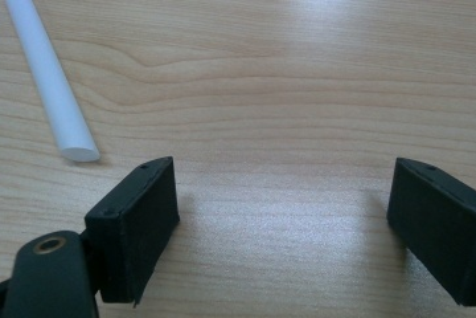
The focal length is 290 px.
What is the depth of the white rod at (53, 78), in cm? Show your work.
Physical span ≈ 1.2 cm
Edge pixels: (37, 86), (63, 75)
Apparent span = √((63 − 37)² + (86 − 75)²) = 28 px
Depth = focal length × physical span ÷ apparent span = 290 × 1.2 ÷ 28 = 12.4 cm
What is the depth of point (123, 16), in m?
0.159
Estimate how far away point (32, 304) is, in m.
0.044
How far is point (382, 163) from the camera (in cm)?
11.6
